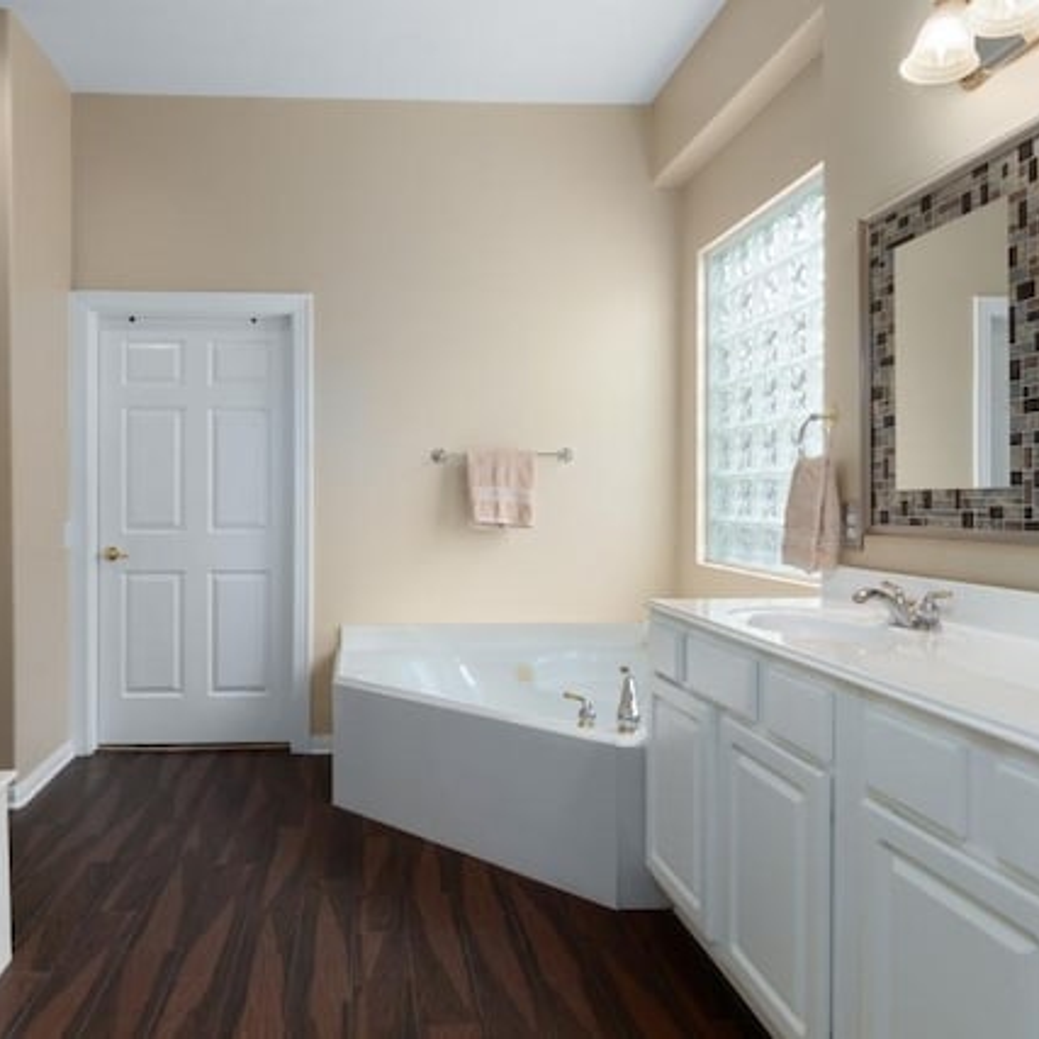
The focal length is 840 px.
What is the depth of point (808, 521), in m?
2.229
